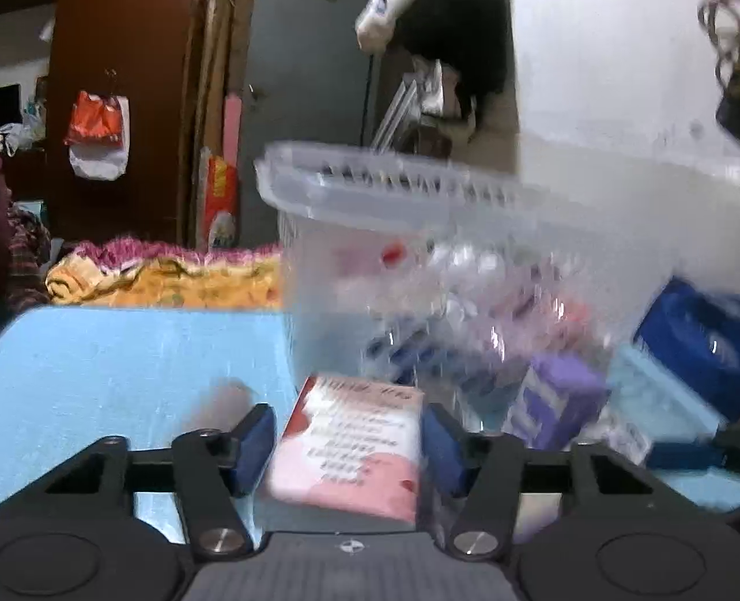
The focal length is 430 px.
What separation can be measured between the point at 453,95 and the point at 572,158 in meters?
0.453

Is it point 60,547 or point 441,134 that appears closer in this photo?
point 60,547

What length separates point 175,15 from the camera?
166.2 cm

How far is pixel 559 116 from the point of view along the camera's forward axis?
38.56 inches

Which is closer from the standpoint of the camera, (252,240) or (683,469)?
(683,469)

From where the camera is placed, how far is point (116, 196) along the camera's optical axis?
76.16 inches

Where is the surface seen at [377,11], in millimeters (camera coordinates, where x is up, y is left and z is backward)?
(778, -29, -965)

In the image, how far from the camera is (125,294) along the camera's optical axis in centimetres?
86.5

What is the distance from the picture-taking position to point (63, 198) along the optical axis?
1.827 m

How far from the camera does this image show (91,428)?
0.184 meters

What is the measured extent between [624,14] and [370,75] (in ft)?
6.493

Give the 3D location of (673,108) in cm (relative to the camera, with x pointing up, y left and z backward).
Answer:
(39.3, -61.8, -64.3)

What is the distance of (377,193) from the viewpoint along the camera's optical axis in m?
0.171

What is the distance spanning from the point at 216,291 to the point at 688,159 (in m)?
1.030

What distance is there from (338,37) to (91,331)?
2.568 meters

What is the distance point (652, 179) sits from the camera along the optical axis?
2.378 feet

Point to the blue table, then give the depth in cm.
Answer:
(106,368), 23.1 cm
